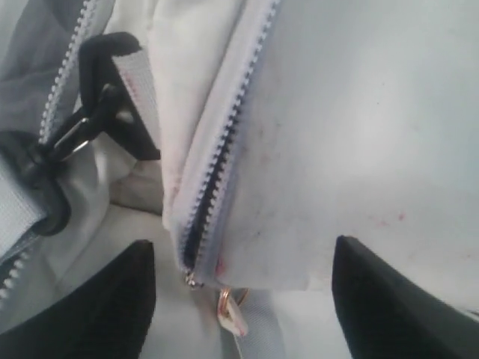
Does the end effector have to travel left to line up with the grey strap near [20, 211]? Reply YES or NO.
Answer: YES
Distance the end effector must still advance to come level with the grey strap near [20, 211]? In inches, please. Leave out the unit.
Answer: 0.7
